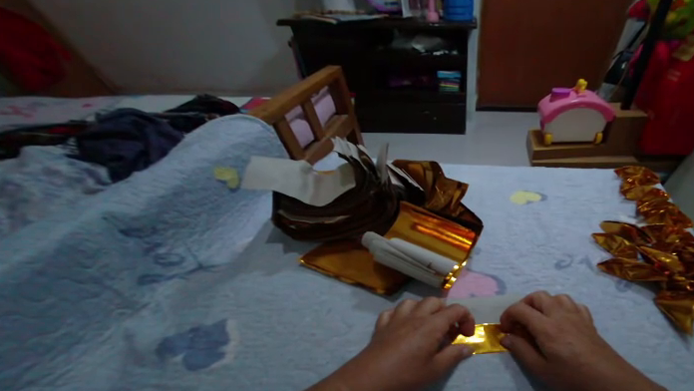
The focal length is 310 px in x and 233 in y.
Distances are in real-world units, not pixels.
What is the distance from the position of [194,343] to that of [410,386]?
0.795 ft

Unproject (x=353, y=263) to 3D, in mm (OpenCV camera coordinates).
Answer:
(8, 116, 410)

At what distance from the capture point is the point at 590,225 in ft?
1.189

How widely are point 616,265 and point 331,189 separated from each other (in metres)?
0.402

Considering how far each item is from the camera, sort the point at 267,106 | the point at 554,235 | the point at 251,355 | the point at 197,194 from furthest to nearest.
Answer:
the point at 267,106 > the point at 197,194 > the point at 554,235 > the point at 251,355

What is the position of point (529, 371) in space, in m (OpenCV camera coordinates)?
(0.150, 0.204, 0.214)

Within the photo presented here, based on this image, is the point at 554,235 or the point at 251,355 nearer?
the point at 251,355

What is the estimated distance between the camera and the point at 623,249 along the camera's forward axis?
0.296 m

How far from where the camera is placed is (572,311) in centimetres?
23.3

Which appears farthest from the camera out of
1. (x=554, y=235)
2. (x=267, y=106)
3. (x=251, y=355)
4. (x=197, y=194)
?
(x=267, y=106)

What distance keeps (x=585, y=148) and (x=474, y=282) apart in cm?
100.6

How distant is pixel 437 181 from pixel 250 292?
0.304m

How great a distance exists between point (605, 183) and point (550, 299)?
35.9 centimetres

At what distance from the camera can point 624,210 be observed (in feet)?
1.220

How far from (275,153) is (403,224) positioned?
42.0 centimetres

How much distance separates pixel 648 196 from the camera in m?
0.377

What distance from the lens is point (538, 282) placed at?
0.306 m

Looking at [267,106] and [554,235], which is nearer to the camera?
[554,235]

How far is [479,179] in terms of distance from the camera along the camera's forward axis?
1.745 feet

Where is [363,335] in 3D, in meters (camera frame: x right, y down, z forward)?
(0.013, 0.190, 0.311)

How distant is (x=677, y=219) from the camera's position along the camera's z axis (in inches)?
12.28

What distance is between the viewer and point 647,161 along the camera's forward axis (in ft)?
2.795

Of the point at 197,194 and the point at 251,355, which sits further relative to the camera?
the point at 197,194
